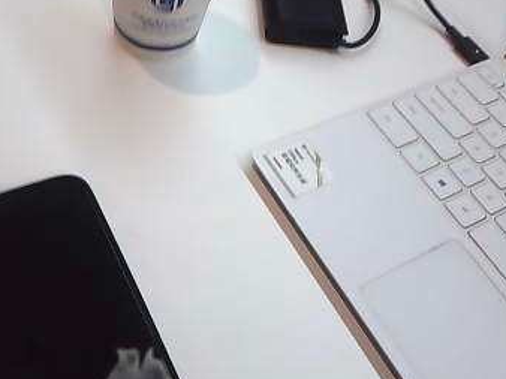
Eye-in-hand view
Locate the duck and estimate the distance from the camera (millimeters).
I can't tell, because I don't see any duck.
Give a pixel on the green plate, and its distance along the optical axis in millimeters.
I don't see the green plate anywhere in the frame.
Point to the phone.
(56,325)
